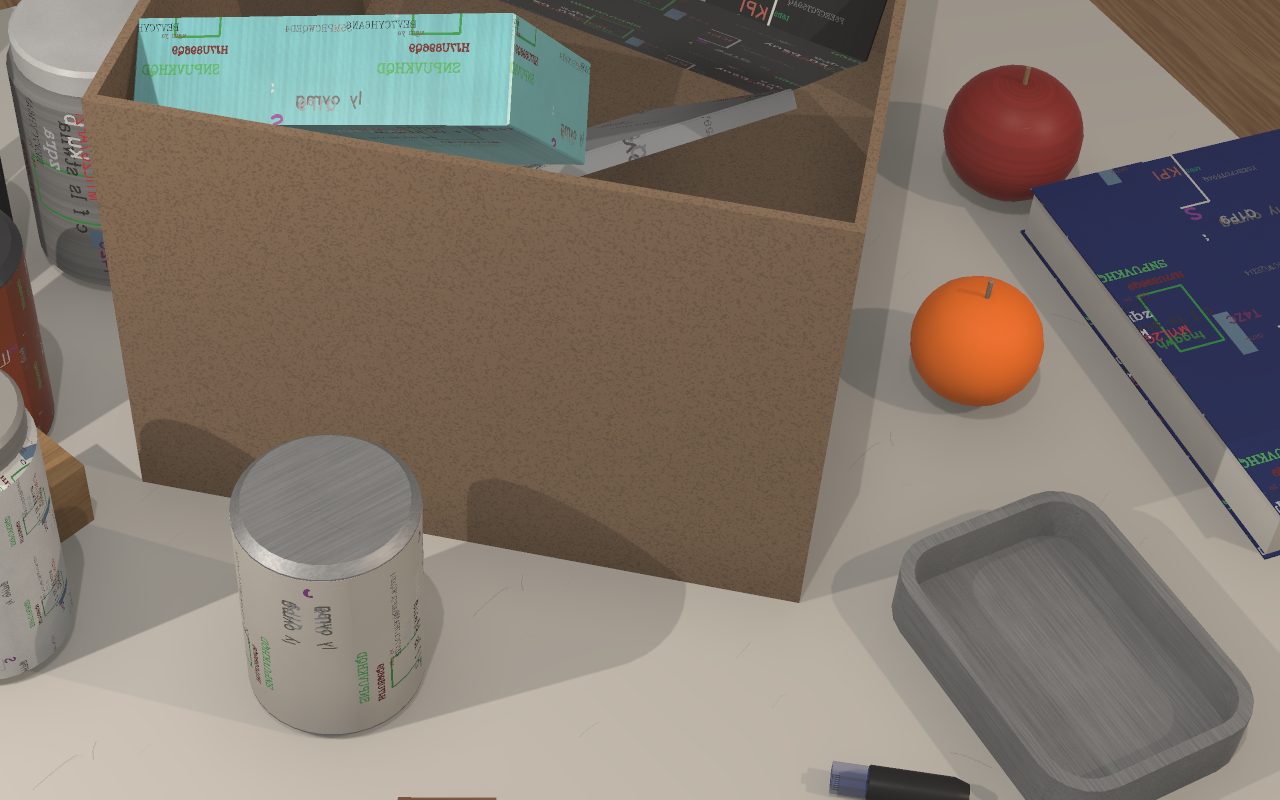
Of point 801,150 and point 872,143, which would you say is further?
point 801,150

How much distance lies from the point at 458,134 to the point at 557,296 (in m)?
0.074

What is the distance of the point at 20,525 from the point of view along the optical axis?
2.812 feet

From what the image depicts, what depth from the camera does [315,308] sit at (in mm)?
892

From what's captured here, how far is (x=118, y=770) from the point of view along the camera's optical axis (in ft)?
2.919

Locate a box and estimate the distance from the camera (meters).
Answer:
[379,80], 0.835 meters

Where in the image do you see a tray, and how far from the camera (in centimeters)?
[1070,653], 95.4 centimeters

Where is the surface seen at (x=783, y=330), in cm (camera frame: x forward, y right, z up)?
(85.1, 5.5, 2.7)

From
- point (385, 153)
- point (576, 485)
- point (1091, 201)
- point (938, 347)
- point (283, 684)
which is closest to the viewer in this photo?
point (385, 153)

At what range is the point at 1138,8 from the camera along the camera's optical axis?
9.278ft

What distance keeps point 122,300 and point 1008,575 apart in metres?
0.403

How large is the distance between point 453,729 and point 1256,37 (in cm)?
215.9

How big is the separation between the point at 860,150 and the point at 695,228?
374 millimetres

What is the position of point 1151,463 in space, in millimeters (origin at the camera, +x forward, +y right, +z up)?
(1038, 241, -30)

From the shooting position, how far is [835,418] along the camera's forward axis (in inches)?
41.17

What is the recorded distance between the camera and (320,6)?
113.6 centimetres

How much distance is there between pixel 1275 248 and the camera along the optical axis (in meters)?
1.101

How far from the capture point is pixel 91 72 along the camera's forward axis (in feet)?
3.220

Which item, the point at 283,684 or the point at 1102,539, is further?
the point at 1102,539
